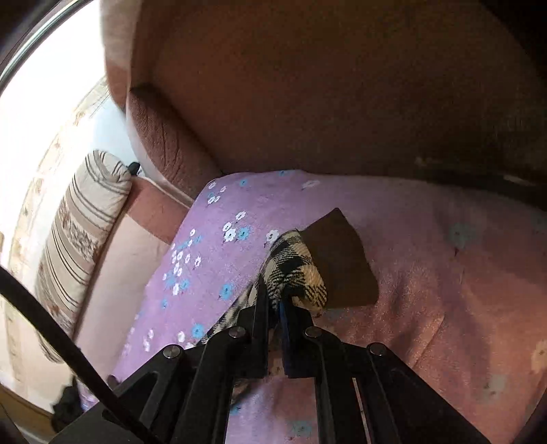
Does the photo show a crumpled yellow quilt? No
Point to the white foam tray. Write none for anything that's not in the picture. none
Compare the spot at pixel (197, 228) with the checked sleeve: which one is closer to the camera? Write none for anything that's not in the picture. checked sleeve
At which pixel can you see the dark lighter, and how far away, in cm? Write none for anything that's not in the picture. none
